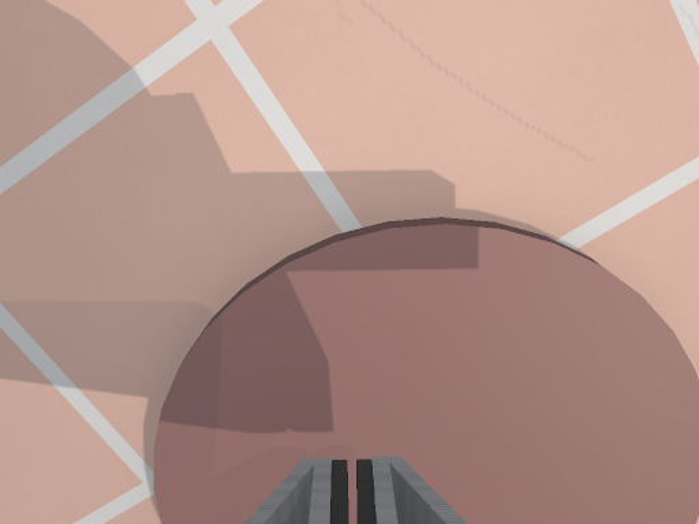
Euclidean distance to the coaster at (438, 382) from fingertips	2 centimeters.
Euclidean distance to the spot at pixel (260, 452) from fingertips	2 centimeters.
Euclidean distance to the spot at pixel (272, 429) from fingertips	2 centimeters.
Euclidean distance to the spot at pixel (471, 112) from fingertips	5 centimeters.
